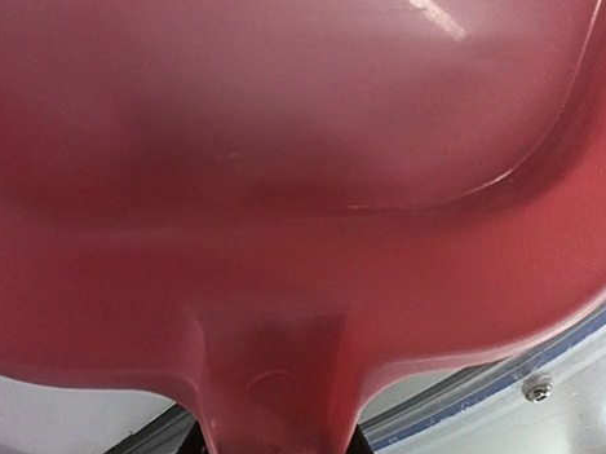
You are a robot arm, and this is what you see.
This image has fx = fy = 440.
Q: Please report the distance between the lens and pixel column 261, row 273. Measure in centimetres. Format: JSON
A: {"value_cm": 7.4}
Q: Which object has the greater depth, pixel column 27, row 413 or pixel column 346, row 126? Format: JSON
A: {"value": "pixel column 27, row 413"}
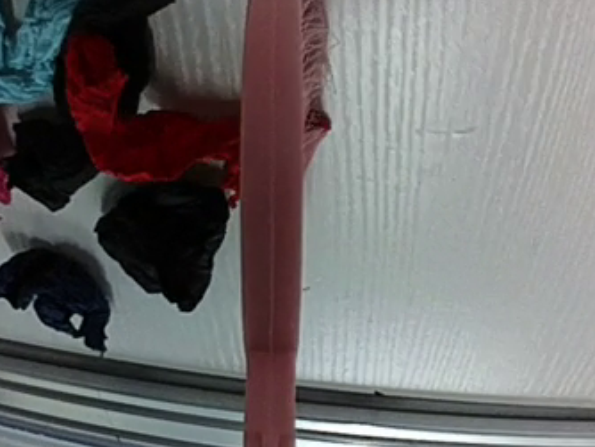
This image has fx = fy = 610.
Q: Please report the distance between the lens and pixel column 132, row 380. Measure in centimetres. Format: JSON
A: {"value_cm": 30.3}
Q: Which object has the greater depth, pixel column 113, row 100 or pixel column 20, row 419? Format: JSON
A: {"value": "pixel column 20, row 419"}
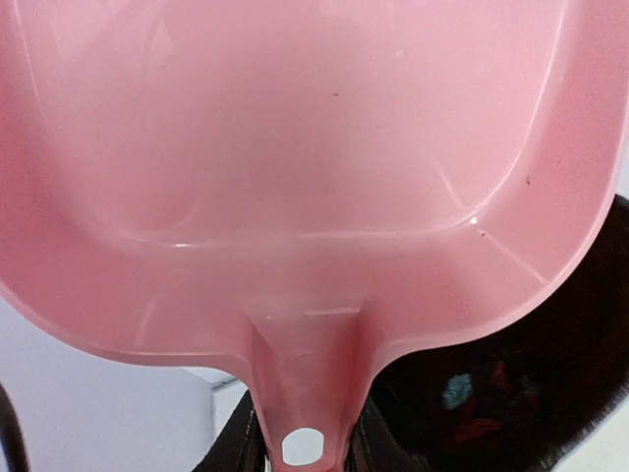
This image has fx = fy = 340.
Q: Please report the distance between the lens and pixel column 512, row 111. Measure in centimetres. Format: JSON
A: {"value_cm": 6.8}
